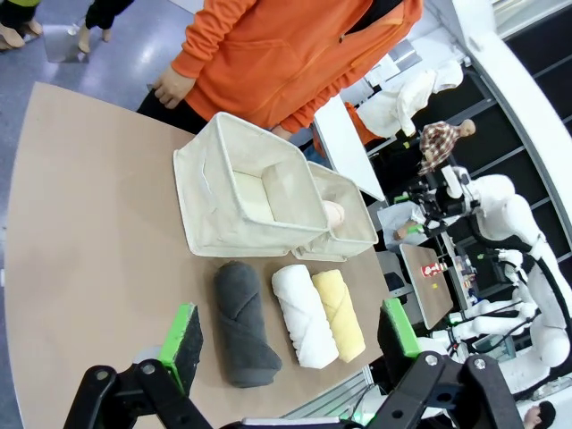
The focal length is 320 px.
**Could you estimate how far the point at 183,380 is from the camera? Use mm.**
115

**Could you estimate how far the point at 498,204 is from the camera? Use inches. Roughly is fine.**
28

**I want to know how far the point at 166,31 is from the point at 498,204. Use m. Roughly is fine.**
2.81

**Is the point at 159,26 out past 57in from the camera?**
Yes.

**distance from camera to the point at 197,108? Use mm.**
743

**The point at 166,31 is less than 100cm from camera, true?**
No.

